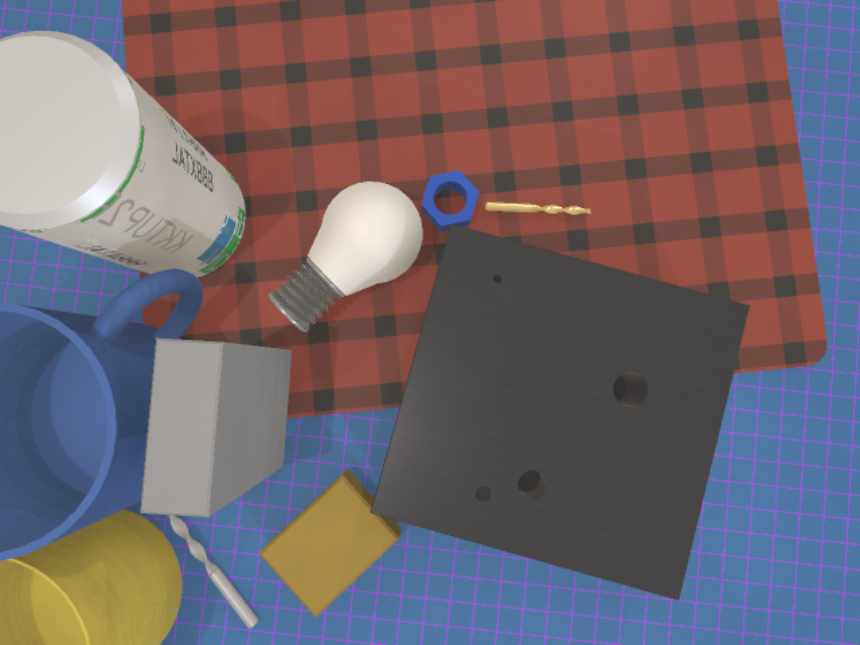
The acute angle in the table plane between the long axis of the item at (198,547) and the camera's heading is 40 deg.
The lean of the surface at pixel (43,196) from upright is 90 deg.
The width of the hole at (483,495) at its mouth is 0.3 in.
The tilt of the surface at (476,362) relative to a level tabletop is 0 deg.
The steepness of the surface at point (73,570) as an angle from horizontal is 90 deg.
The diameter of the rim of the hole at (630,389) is 0.6 in.
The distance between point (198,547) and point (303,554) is 2.3 in.
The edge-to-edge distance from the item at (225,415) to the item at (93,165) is 1.7 in.
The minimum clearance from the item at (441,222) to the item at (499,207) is 0.2 in.
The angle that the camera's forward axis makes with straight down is 4 deg.
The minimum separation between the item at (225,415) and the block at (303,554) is 0.9 in.
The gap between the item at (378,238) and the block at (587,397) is 0.5 in.
